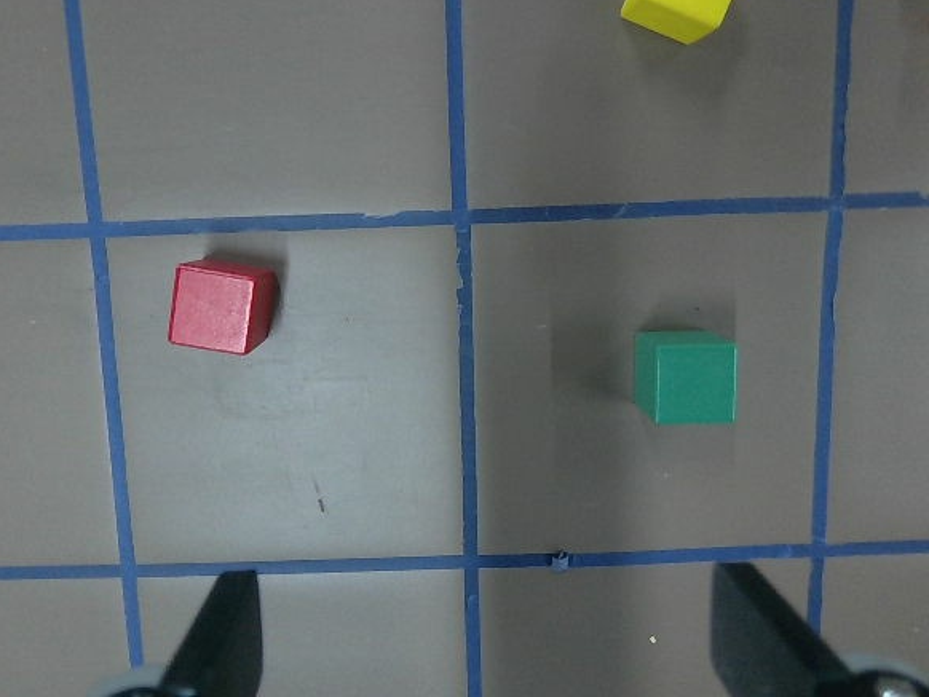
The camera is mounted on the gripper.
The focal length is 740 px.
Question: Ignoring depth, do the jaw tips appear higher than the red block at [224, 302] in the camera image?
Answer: No.

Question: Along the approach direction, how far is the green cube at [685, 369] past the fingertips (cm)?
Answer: The green cube at [685, 369] is 28.4 centimetres ahead.

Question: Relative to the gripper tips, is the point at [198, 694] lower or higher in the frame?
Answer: The point at [198, 694] is lower in the frame.

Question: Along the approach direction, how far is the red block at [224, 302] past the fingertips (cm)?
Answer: The red block at [224, 302] is 28.4 centimetres ahead.

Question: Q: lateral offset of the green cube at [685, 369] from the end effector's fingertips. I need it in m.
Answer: Close to 0.142 metres to the right.

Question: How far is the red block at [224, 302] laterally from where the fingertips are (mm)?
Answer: About 132 millimetres to the left.

